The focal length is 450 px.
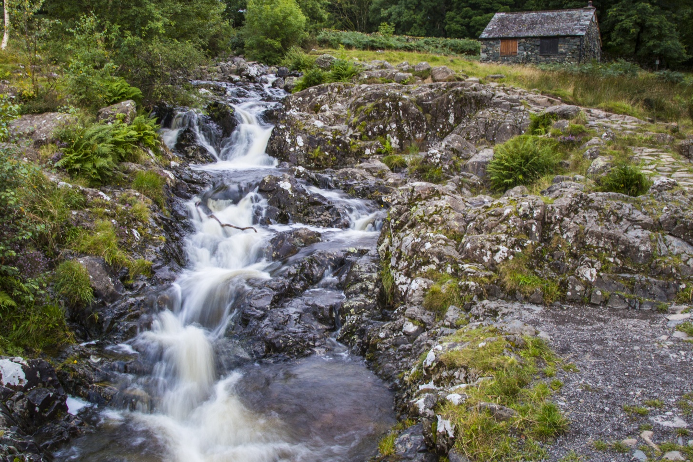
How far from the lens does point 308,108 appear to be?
19521mm

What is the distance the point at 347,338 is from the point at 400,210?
3457 mm

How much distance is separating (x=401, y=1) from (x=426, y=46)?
2578 centimetres

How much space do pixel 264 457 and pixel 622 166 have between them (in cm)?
873

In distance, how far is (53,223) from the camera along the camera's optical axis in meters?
8.70

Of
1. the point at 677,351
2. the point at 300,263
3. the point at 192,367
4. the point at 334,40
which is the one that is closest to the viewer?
the point at 677,351

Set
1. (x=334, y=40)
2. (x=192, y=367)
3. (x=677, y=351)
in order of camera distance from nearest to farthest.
(x=677, y=351)
(x=192, y=367)
(x=334, y=40)

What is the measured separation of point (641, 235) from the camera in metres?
8.04

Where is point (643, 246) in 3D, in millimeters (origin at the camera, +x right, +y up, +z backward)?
(5152, -268, -7896)

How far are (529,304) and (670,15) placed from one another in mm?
44550

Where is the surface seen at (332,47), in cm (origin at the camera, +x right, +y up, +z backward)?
(-112, 1475, -3580)

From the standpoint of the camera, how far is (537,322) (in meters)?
7.00

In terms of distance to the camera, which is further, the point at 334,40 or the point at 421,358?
the point at 334,40

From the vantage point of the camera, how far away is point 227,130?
1833 cm

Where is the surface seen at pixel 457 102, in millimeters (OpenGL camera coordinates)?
(4291, 4990, -17400)

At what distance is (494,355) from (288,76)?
23.9 meters

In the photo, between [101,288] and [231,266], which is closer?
[101,288]

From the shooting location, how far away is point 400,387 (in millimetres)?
6886

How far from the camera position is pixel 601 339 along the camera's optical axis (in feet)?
20.9

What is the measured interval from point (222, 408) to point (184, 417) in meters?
0.56

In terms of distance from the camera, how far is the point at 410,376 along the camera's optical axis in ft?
22.0

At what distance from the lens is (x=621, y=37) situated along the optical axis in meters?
38.8

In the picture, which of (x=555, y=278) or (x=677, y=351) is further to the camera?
(x=555, y=278)
